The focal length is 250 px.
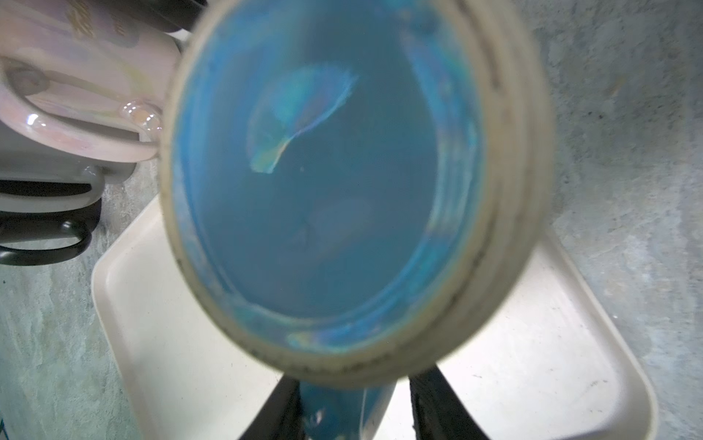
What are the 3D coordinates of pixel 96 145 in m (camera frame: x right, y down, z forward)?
(-0.164, -0.045, 0.163)

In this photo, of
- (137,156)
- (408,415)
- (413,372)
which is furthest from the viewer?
(137,156)

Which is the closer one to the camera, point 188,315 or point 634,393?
point 634,393

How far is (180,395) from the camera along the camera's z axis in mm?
238

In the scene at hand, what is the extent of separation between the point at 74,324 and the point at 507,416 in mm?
445

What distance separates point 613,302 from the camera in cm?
12.0

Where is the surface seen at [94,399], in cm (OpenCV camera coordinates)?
(-29.3, 19.0, 29.3)

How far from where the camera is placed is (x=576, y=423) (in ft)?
0.412

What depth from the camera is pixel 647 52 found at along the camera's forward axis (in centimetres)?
11.2

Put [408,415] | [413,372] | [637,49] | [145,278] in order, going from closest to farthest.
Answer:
[413,372]
[637,49]
[408,415]
[145,278]

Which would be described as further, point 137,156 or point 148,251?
point 148,251

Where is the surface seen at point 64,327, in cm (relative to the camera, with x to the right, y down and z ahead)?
(-34.6, 12.0, 31.0)

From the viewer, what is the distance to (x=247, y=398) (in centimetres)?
20.8

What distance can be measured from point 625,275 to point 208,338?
0.946 feet

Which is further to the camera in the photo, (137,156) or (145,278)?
(145,278)

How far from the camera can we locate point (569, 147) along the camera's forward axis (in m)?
0.125

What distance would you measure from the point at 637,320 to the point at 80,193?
0.407 meters

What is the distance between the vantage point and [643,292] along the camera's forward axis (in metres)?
0.116

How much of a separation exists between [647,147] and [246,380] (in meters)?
0.292

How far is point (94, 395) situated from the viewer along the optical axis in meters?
0.292

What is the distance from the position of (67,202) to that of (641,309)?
415 millimetres

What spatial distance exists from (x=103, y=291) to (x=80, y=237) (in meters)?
0.058

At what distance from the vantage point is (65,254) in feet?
0.860
